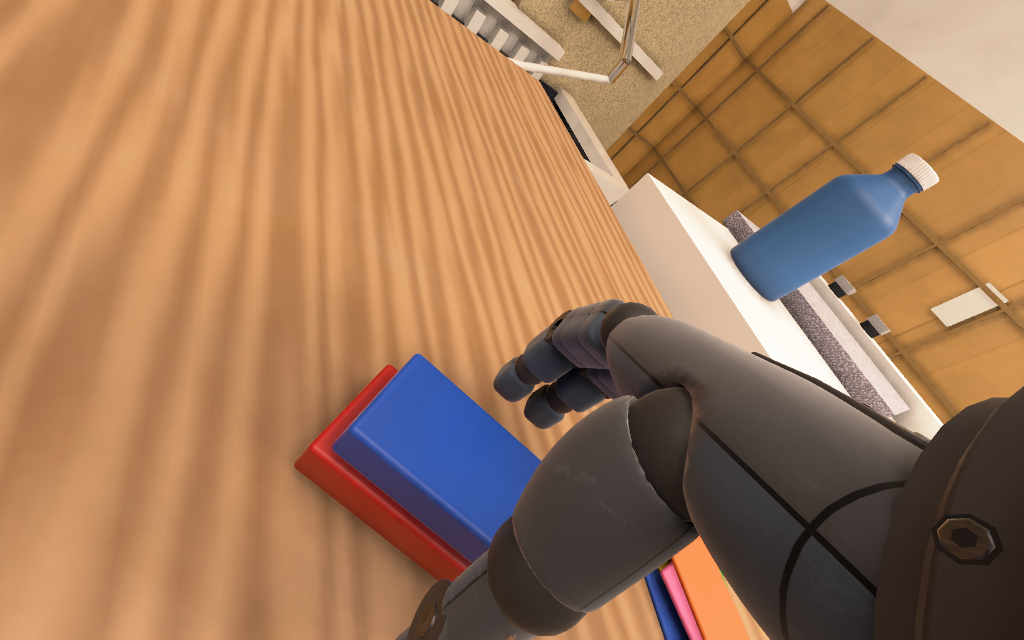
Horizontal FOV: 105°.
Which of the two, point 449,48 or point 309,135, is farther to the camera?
point 449,48

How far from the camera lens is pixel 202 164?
0.587ft

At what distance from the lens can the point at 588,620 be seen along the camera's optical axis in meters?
0.175

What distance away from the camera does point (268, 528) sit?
12.3cm

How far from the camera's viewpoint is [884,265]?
162.6 centimetres

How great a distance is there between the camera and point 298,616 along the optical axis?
11.6 cm

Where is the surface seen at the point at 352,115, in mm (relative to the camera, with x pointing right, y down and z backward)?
(-109, -140, -273)

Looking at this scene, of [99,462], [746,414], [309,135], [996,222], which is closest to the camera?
[746,414]

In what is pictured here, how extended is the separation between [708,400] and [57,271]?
0.612 feet

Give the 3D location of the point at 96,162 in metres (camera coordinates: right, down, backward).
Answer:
(-0.157, -0.059, -0.151)

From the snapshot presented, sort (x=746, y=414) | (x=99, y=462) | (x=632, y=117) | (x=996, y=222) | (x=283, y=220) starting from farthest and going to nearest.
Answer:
(x=632, y=117), (x=996, y=222), (x=283, y=220), (x=99, y=462), (x=746, y=414)

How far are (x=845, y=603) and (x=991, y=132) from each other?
91.65 inches

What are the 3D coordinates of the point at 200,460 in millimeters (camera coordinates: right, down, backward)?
(-95, 43, -122)

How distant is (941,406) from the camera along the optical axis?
1465mm

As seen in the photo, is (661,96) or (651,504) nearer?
(651,504)

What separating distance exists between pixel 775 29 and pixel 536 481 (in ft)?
9.231

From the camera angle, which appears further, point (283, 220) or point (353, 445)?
point (283, 220)

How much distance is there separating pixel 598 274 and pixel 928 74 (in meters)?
2.197

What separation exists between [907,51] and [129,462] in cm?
259.0

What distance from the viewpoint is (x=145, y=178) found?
0.159m

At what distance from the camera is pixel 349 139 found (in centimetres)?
25.6

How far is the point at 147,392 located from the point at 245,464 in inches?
1.43

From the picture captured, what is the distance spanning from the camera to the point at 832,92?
1.826 metres
